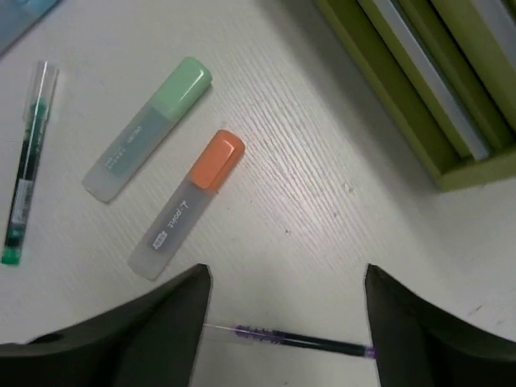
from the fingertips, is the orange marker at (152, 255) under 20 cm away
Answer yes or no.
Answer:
Yes.
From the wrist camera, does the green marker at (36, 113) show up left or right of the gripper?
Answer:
Left.
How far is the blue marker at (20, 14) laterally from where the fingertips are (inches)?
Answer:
Left by 7.3 in.
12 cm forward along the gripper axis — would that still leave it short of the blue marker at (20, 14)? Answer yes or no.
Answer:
Yes.
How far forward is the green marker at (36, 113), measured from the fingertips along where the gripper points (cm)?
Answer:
Roughly 14.3 cm.
